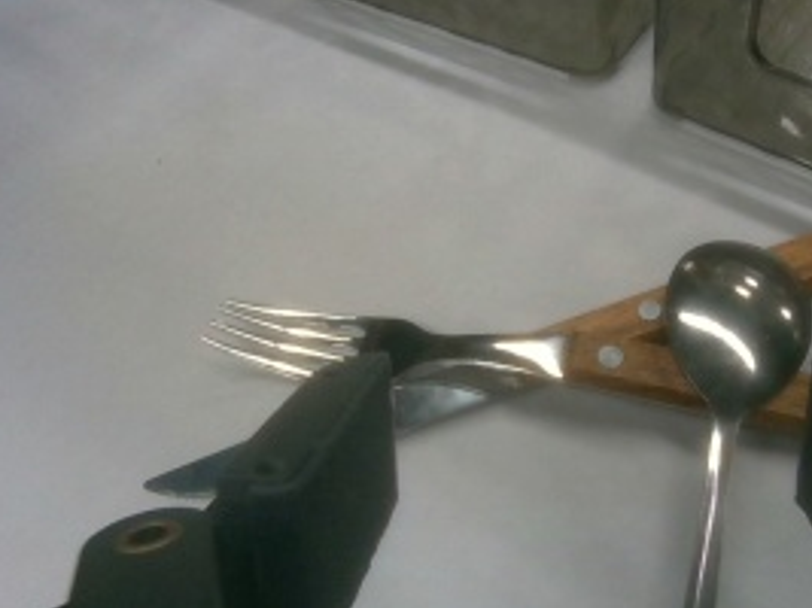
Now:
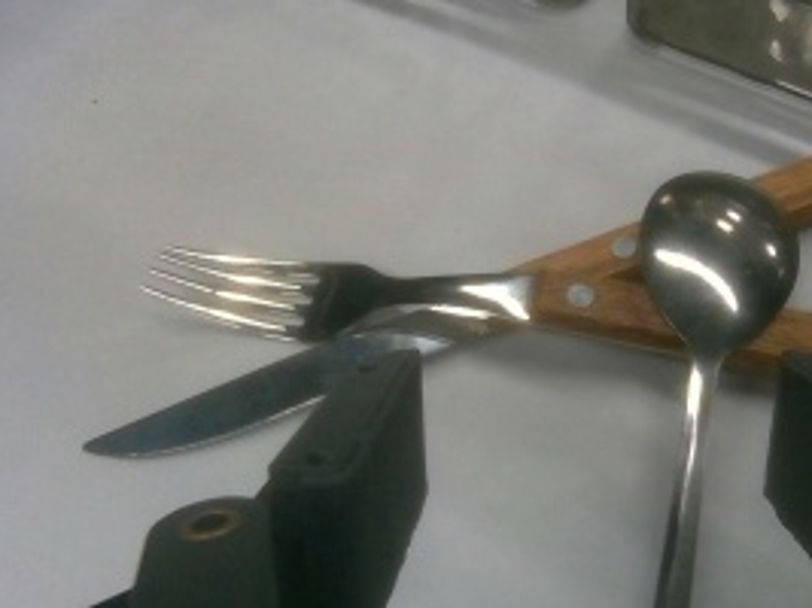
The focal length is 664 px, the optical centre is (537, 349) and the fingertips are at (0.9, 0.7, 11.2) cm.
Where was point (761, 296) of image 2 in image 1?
[778, 358]
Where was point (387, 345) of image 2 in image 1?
[428, 396]
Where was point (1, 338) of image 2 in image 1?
[71, 381]
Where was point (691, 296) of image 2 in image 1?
[713, 357]
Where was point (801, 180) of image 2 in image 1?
out of view
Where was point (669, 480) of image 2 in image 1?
[691, 528]
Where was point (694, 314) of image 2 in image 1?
[716, 375]
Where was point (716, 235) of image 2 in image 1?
[735, 300]
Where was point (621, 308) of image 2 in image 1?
[648, 369]
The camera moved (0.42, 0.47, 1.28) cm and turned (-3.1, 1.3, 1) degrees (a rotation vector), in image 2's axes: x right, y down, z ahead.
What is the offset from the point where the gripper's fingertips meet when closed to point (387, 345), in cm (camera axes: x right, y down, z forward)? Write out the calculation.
In image 1: (428, 396)
Lens distortion: small
Without the rotation = (428, 396) rotated by (3.1, -1.3, -1) degrees = (413, 362)
Shift in x = 413 - 387 = 26 px
Pixels from centre = 413 - 537 = -124 px
Depth = (focal length · move right - pixels from centre · move ahead) / shift = (664 · 0.42 - (-124) · 1.28) / 26 = (278.88 - (-158.72)) / 26 = 437.6 / 26 = 16.8 cm
Right of the camera = (x - centre x) · depth / focal length = (387 - 537) · 16.8 / 664 = -3.8 cm
Down from the camera = (y - centre y) · depth / focal length = (345 - 349) · 16.8 / 664 = -0.1 cm
Offset = (right, down, depth) - fingertips = (-3.8, -0.1, 16.8) - (0.9, 0.7, 11.2) = (-4.7, -0.8, 5.6) cm
Between the fingers? no
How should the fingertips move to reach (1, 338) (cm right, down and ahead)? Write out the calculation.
In image 1: (71, 381)
Lens distortion: small
Without the rotation = (71, 381) rotated by (3.1, -1.3, -1) degrees = (49, 354)
Shift in x = 49 - 1 = 48 px
Pixels from centre = 49 - 537 = -488 px
Depth = (focal length · move right - pixels from centre · move ahead) / shift = (664 · 0.42 - (-488) · 1.28) / 48 = (278.88 - (-624.64)) / 48 = 903.52 / 48 = 18.8 cm
Right of the camera ≈ -15.4 cm
Down from the camera ≈ -0.3 cm
Offset = (right, down, depth) - fingertips = (-15.4, -0.3, 18.8) - (0.9, 0.7, 11.2) = (-16.3, -1.0, 7.6) cm
Between the fingers? no
